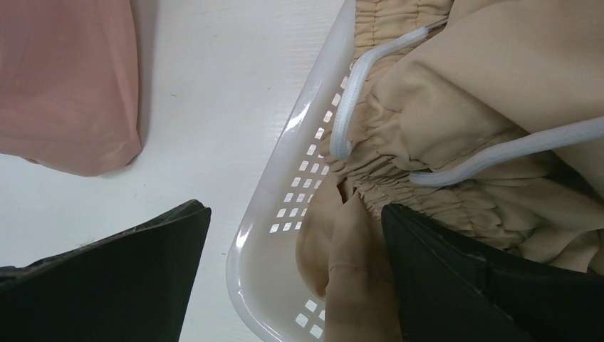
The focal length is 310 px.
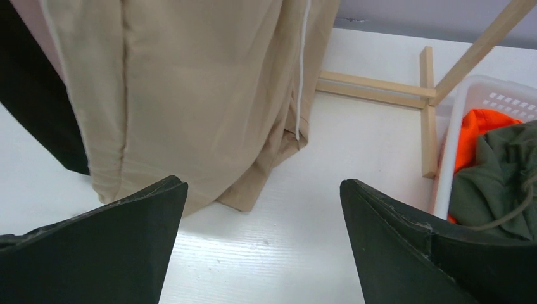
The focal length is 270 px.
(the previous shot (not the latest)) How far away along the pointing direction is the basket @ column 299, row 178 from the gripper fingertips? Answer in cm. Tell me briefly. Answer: 3cm more.
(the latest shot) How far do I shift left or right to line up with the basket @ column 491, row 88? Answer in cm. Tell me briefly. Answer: Something like 32cm to the right.
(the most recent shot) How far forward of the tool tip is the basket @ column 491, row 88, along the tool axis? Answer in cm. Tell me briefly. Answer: Roughly 23cm.
